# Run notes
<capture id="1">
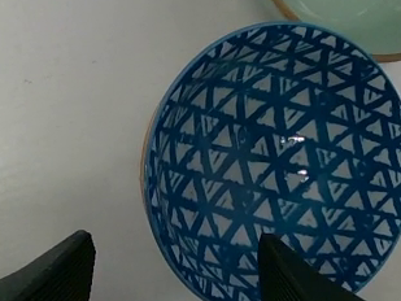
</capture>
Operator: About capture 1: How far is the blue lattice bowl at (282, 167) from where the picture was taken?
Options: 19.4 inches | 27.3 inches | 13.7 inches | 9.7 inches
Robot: 9.7 inches
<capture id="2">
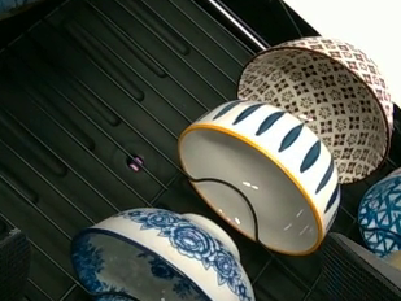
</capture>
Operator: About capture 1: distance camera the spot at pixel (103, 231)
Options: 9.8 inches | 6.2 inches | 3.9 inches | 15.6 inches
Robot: 9.8 inches
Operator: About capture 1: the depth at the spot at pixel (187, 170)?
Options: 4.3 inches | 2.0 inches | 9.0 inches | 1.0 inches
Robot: 9.0 inches
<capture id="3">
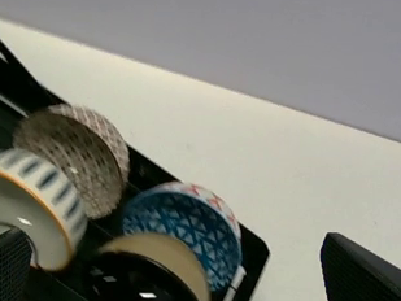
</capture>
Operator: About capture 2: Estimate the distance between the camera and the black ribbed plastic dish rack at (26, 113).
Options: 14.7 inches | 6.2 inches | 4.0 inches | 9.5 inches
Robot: 14.7 inches
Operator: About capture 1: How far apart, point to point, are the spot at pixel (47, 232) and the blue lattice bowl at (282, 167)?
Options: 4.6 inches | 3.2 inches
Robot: 4.6 inches
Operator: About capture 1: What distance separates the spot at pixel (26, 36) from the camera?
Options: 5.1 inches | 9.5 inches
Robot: 9.5 inches
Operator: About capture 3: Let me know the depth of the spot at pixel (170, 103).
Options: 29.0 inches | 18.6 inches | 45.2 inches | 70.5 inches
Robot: 29.0 inches
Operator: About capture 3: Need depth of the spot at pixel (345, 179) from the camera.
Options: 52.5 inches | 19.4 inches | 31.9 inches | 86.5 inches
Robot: 31.9 inches
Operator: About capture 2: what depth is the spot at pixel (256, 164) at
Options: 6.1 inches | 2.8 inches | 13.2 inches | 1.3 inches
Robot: 13.2 inches
